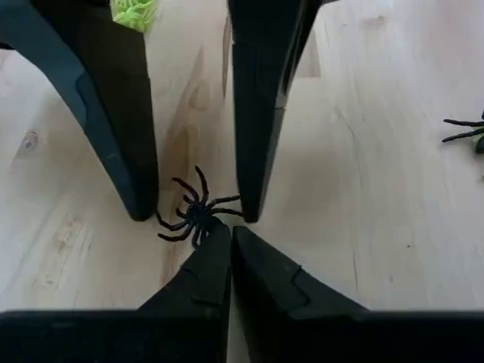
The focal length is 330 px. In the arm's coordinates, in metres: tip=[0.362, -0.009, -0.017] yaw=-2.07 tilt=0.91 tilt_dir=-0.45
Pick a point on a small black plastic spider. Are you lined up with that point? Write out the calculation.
Small black plastic spider: at (198, 217)
Going straight down, the gripper lands at: (232, 242)
Error right in the image ≈ -0.011 m
Error up in the image ≈ 0.009 m
Image right, in the arm's axes = (cos(yaw), sin(yaw)) = (cos(-2.07), sin(-2.07)) = (-0.479, -0.878)
Image up, in the arm's axes = (-sin(yaw), cos(yaw)) = (0.878, -0.479)
Move = error right × image right + error up × image up = -0.011 × (-0.479, -0.878) + 0.009 × (0.878, -0.479) = (0.013, 0.005) m
New position = tip + move = (0.362, -0.009) + (0.013, 0.005) = (0.375, -0.004) m
Distance to move = √(0.013² + 0.005²) = 0.014 m
Lined up (within 0.02 m)? 0.014 < 0.02, so yes
